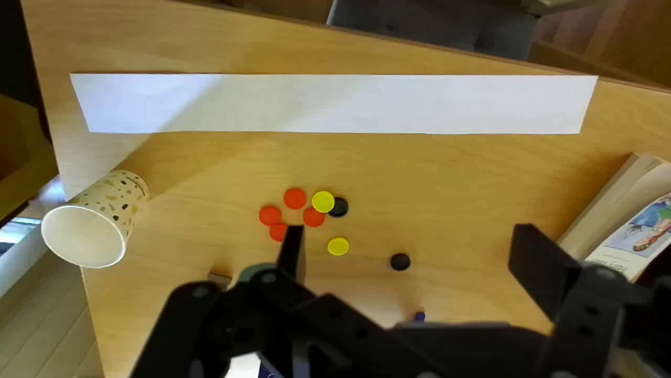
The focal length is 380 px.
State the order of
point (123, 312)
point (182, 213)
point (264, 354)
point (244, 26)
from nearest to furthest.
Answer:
point (264, 354), point (244, 26), point (182, 213), point (123, 312)

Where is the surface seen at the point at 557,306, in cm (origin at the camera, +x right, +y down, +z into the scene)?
(7.4, 3.8, 12.9)

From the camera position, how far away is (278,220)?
562 mm

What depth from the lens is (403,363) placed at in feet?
0.241

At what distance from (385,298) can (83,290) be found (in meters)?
1.045

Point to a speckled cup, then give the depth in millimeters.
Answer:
(120,202), 459 millimeters

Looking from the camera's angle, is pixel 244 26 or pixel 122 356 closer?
pixel 244 26

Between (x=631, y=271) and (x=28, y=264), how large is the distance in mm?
1579

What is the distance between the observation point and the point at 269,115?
18.87 inches

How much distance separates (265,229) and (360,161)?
178 millimetres

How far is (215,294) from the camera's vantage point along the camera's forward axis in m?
0.106

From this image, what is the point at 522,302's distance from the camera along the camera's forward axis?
0.663m

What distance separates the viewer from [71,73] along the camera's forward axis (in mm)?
449

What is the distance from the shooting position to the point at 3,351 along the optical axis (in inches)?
39.40

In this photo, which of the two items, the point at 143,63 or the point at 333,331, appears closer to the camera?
the point at 333,331

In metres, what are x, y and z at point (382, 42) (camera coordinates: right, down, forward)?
(0.051, -0.170, 0.439)

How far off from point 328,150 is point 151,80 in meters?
0.228

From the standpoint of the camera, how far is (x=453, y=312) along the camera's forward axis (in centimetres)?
67.2
